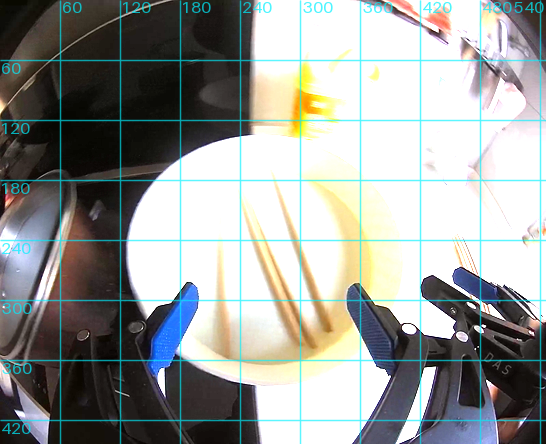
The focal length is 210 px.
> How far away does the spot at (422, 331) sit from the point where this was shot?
20.1 centimetres.
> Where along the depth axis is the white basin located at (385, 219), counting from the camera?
22.9 centimetres.
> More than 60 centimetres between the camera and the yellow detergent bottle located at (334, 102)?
No.
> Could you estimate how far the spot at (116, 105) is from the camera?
22.1 centimetres.
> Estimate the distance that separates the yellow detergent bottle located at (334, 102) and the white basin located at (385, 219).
18.3 centimetres.
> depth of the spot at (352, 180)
26.6 centimetres.
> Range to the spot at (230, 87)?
24.2 centimetres.
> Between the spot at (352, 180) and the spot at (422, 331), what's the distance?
23.1 centimetres.
